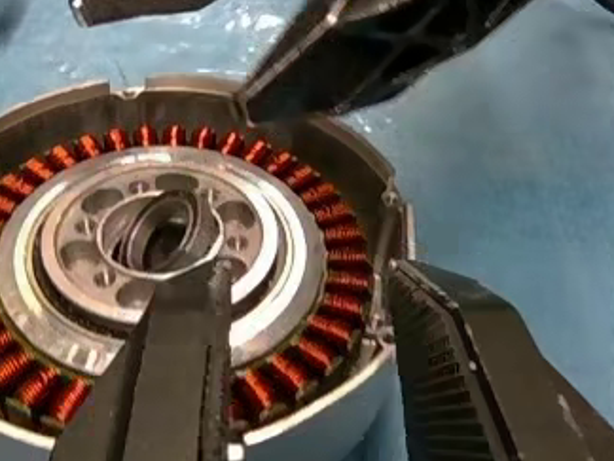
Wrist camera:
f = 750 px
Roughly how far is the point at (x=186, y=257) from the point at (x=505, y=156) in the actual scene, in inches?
4.3
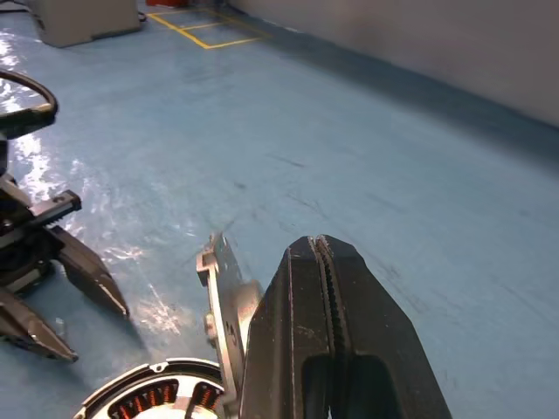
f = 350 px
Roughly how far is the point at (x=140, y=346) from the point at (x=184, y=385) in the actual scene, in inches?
2.7
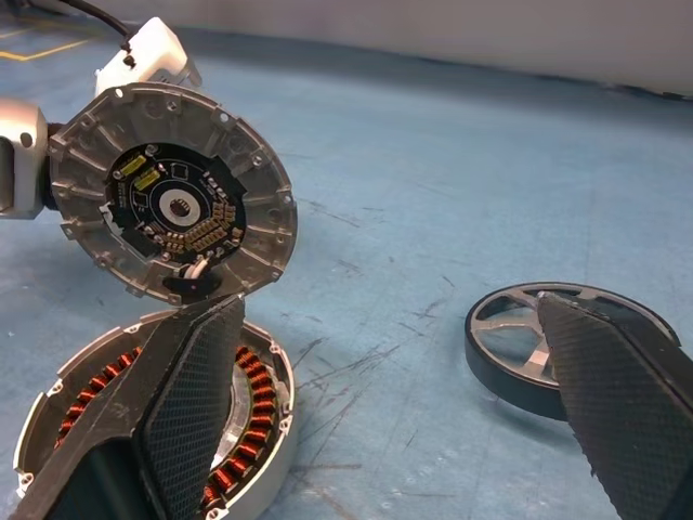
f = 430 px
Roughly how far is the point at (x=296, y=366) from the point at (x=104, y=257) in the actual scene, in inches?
3.9
